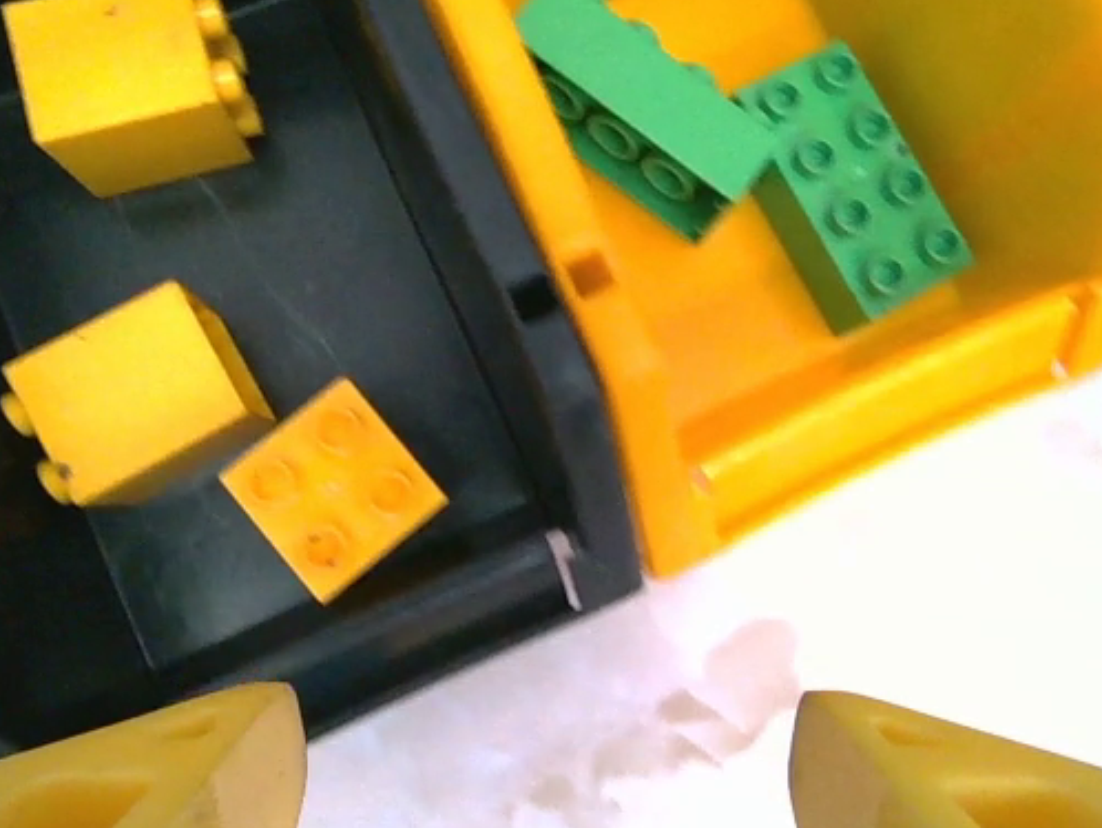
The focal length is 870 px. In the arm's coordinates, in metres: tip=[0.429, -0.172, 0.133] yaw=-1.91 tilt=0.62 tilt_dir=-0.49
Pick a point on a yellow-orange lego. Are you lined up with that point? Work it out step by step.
Yellow-orange lego: pixel (330, 485)
Going straight down, the gripper lands at: (499, 649)
Error right in the image ≈ -0.034 m
Error up in the image ≈ 0.031 m
Image right, in the arm's axes = (cos(yaw), sin(yaw)) = (cos(-1.91), sin(-1.91)) = (-0.333, -0.943)
Image up, in the arm's axes = (-sin(yaw), cos(yaw)) = (0.943, -0.333)
Move = error right * image right + error up * image up = -0.034 * (-0.333, -0.943) + 0.031 * (0.943, -0.333) = (0.041, 0.022) m
New position = tip + move = (0.429, -0.172) + (0.041, 0.022) = (0.470, -0.150) m
Distance to move = sqrt(0.041^2 + 0.022^2) = 0.047 m
Lined up (within 0.02 m)? 0.047 >= 0.02, so no
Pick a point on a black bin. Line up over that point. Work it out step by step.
Black bin: pixel (16, 618)
Going straight down, the gripper lands at: (499, 649)
Error right in the image ≈ -0.089 m
Error up in the image ≈ 0.006 m
Image right, in the arm's axes = (cos(yaw), sin(yaw)) = (cos(-1.91), sin(-1.91)) = (-0.333, -0.943)
Image up, in the arm's axes = (-sin(yaw), cos(yaw)) = (0.943, -0.333)
Move = error right * image right + error up * image up = -0.089 * (-0.333, -0.943) + 0.006 * (0.943, -0.333) = (0.035, 0.082) m
New position = tip + move = (0.429, -0.172) + (0.035, 0.082) = (0.464, -0.090) m
Distance to move = sqrt(0.035^2 + 0.082^2) = 0.089 m
Lined up before moving (within 0.02 m)? 0.089 >= 0.02, so no
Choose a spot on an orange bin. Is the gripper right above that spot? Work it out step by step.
Orange bin: pixel (1030, 58)
Going straight down, the gripper lands at: (499, 649)
Error right in the image ≈ 0.103 m
Error up in the image ≈ 0.119 m
Image right, in the arm's axes = (cos(yaw), sin(yaw)) = (cos(-1.91), sin(-1.91)) = (-0.333, -0.943)
Image up, in the arm's axes = (-sin(yaw), cos(yaw)) = (0.943, -0.333)
Move = error right * image right + error up * image up = 0.103 * (-0.333, -0.943) + 0.119 * (0.943, -0.333) = (0.078, -0.137) m
New position = tip + move = (0.429, -0.172) + (0.078, -0.137) = (0.507, -0.309) m
Distance to move = sqrt(0.078^2 + (-0.137)^2) = 0.158 m
Lined up (within 0.02 m)? 0.158 >= 0.02, so no
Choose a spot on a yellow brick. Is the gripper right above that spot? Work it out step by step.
Yellow brick: pixel (129, 65)
Going straight down, the gripper lands at: (499, 649)
Error right in the image ≈ -0.081 m
Error up in the image ≈ 0.120 m
Image right, in the arm's axes = (cos(yaw), sin(yaw)) = (cos(-1.91), sin(-1.91)) = (-0.333, -0.943)
Image up, in the arm's axes = (-sin(yaw), cos(yaw)) = (0.943, -0.333)
Move = error right * image right + error up * image up = -0.081 * (-0.333, -0.943) + 0.120 * (0.943, -0.333) = (0.140, 0.036) m
New position = tip + move = (0.429, -0.172) + (0.140, 0.036) = (0.569, -0.136) m
Distance to move = sqrt(0.140^2 + 0.036^2) = 0.145 m
Lined up (within 0.02 m)? 0.145 >= 0.02, so no
